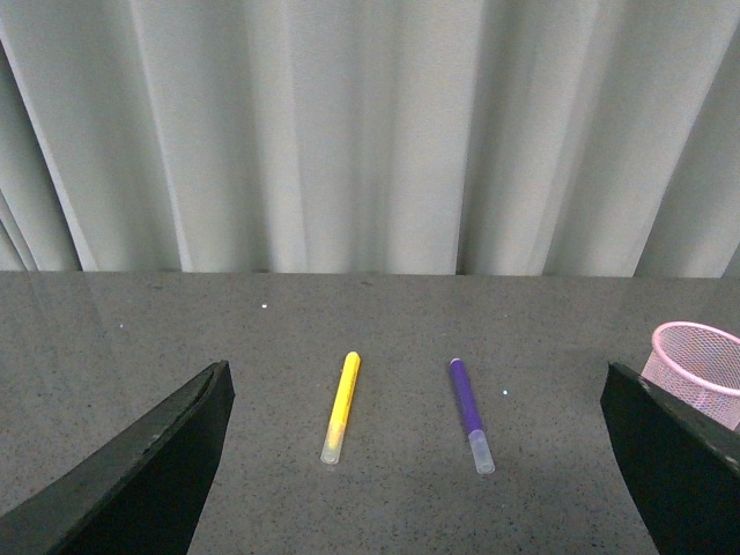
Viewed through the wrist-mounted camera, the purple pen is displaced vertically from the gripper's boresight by 25.4cm down.
